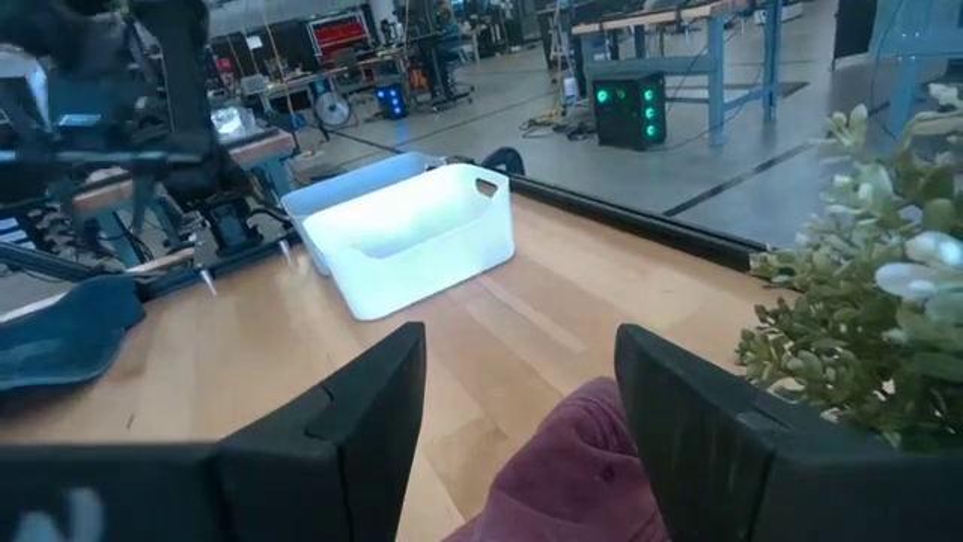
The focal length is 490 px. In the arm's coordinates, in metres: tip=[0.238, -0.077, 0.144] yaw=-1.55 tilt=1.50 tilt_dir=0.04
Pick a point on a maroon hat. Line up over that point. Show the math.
Maroon hat: pixel (580, 468)
Spot straight below the gripper: below the picture
Gap right in the picture ≈ 0.008 m
Gap up in the picture ≈ 0.063 m
Picture right, in the arm's axes = (cos(yaw), sin(yaw)) = (cos(-1.55), sin(-1.55)) = (0.021, -1.000)
Picture up, in the arm's axes = (-sin(yaw), cos(yaw)) = (1.000, 0.021)
Move = gap right × picture right + gap up × picture up = 0.008 × (0.021, -1.000) + 0.063 × (1.000, 0.021) = (0.063, -0.007) m
New position = tip + move = (0.238, -0.077) + (0.063, -0.007) = (0.301, -0.084) m
Length of the move = √(0.063² + (-0.007)²) = 0.063 m
Lined up to begin with (within 0.02 m)? 0.063 ≥ 0.02, so no
